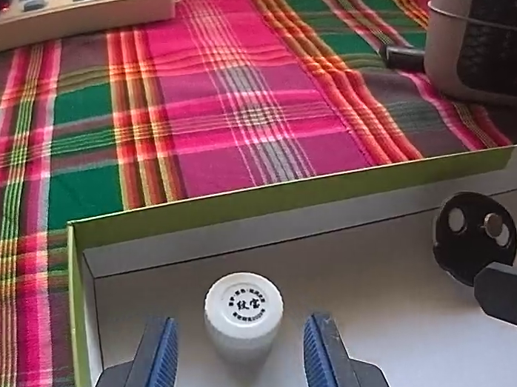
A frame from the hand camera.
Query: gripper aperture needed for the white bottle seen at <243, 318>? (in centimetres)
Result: 2.7 cm.
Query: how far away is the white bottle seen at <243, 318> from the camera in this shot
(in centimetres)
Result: 14.9 cm.
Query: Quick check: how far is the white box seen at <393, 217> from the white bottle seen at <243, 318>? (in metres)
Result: 0.091 m.
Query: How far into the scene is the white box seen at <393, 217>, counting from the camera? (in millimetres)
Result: 199 mm.
